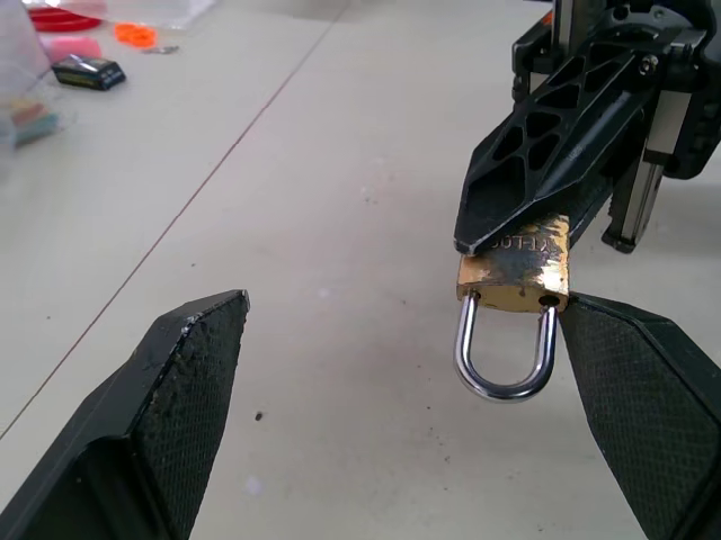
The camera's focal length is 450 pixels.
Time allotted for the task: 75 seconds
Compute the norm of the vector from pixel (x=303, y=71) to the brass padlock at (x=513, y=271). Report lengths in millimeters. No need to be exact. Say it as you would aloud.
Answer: Three hundred sixty-six millimetres
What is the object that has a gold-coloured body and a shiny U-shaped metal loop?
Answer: It is a padlock.
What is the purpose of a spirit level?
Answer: A spirit level is used to check whether a surface is horizontal or vertical.
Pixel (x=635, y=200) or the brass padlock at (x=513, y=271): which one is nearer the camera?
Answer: The brass padlock at (x=513, y=271)
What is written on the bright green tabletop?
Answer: The tabletop is whitish, not green.
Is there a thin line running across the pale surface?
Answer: Yes, a thin reddish line runs across the pale surface.
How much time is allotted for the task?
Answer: The time allotted for the task is 75 seconds.
